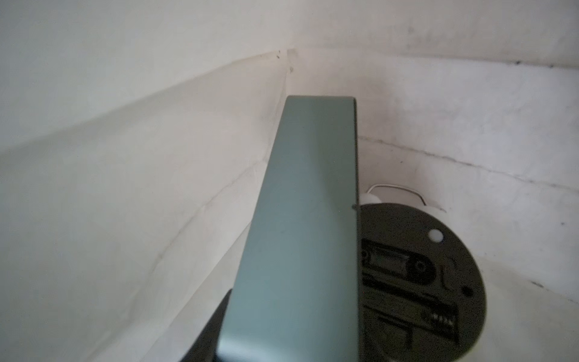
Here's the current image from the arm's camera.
Is pixel (353, 248) less than 3 centimetres out from the lens?
No
Distance between pixel (257, 280) and pixel (312, 172) please
About 4.8 centimetres
Would you say pixel (311, 182) sits under 20 centimetres away from the camera?
Yes
Between pixel (328, 311) and pixel (312, 172), which is further from where the shot was taken?
Pixel (312, 172)
Range to pixel (308, 257)?
About 7.3 centimetres
please estimate depth for pixel (257, 280)
About 7.0 centimetres
What's the distance from my viewpoint to pixel (259, 239)?
About 7.8 centimetres
